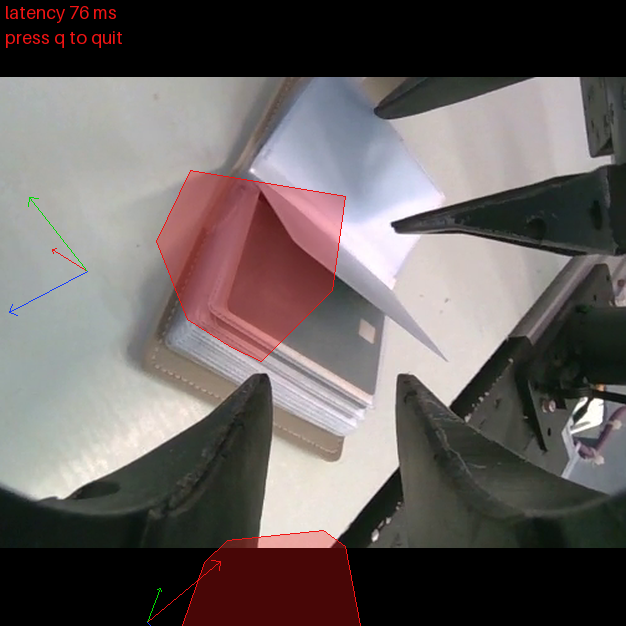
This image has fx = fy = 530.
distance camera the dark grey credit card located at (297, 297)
20.6cm
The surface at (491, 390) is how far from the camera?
34.3cm
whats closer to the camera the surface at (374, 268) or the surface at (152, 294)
the surface at (152, 294)
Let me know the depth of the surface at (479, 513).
5.7cm
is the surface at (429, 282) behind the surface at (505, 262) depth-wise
no
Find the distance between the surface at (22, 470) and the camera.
16.0cm
